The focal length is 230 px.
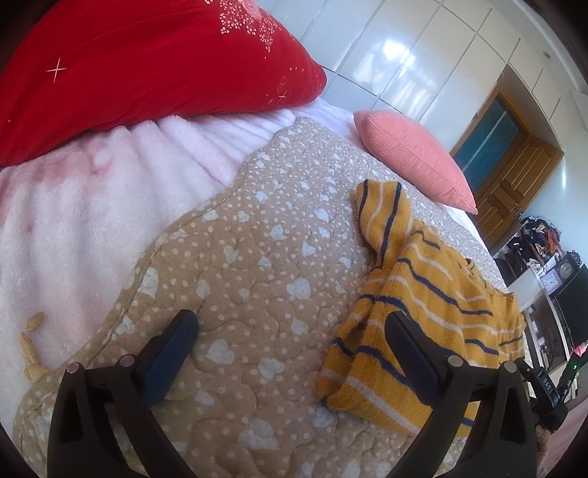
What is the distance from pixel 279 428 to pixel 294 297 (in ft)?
0.259

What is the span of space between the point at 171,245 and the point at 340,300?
0.118m

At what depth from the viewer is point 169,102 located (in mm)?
183

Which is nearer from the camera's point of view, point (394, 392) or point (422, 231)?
point (394, 392)

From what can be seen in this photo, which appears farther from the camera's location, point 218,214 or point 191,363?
point 218,214

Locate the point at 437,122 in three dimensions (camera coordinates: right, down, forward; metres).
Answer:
(1.361, -1.150, 1.531)

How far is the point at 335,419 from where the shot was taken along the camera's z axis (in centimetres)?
9.2

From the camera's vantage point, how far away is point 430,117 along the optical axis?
4.984 feet

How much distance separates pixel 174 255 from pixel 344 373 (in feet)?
0.375

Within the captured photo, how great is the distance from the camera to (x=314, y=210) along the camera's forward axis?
0.215 metres

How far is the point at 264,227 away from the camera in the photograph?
0.165 m

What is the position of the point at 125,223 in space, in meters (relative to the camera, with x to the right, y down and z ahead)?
(-0.107, -0.015, 0.117)

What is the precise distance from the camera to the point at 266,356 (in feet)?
0.342

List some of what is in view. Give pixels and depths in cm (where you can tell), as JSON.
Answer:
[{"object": "pink fleece blanket", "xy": [84, 206]}, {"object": "red pillow", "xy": [147, 63]}, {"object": "tan quilt", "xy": [257, 264], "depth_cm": 14.1}, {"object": "pink cushion", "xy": [411, 158], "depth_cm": 46.4}]

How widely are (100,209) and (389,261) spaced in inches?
8.84

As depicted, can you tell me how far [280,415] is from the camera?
85 millimetres

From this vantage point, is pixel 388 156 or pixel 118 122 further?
pixel 388 156

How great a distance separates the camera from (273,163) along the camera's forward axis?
241 millimetres
